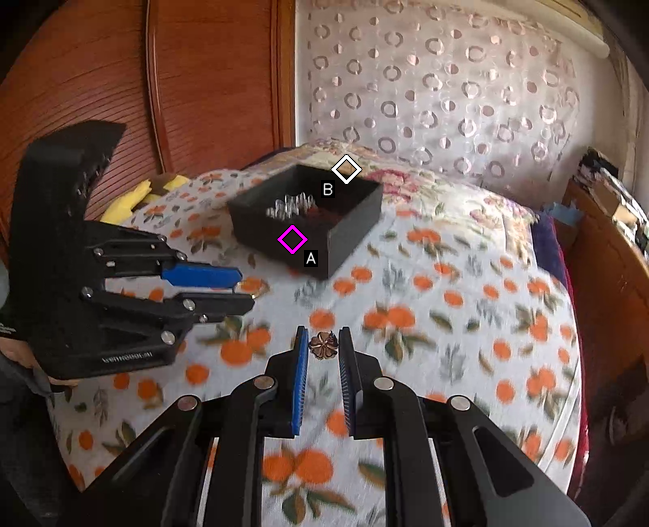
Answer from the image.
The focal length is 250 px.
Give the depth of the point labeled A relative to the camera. 22.0 centimeters.
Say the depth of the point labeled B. 114.2 centimeters.
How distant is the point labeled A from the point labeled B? 104.8 centimeters.
